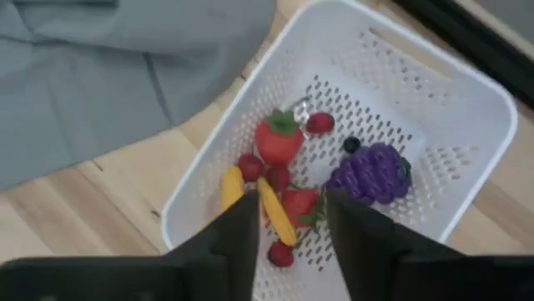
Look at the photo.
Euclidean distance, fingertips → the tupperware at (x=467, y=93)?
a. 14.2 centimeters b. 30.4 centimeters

a.

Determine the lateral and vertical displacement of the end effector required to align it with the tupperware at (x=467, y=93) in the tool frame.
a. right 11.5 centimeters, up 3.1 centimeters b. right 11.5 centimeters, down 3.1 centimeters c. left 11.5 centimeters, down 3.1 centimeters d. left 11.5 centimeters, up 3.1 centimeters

a.

